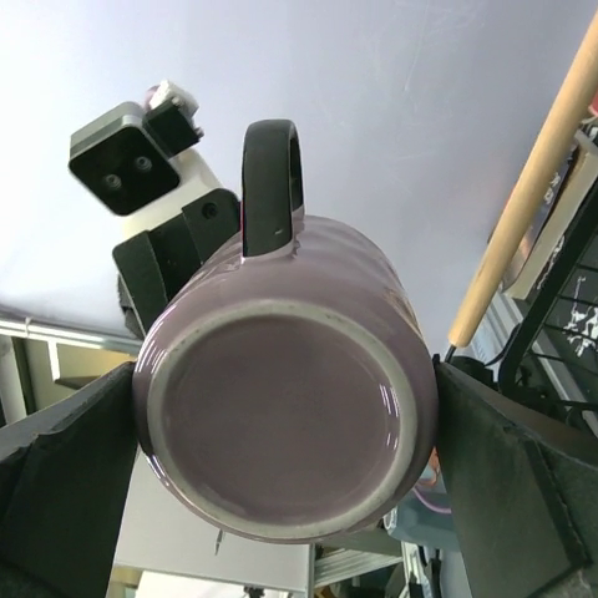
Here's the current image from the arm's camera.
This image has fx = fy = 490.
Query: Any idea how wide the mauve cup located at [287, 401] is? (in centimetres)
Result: 7.2 centimetres
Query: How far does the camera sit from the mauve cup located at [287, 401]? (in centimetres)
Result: 12.5 centimetres
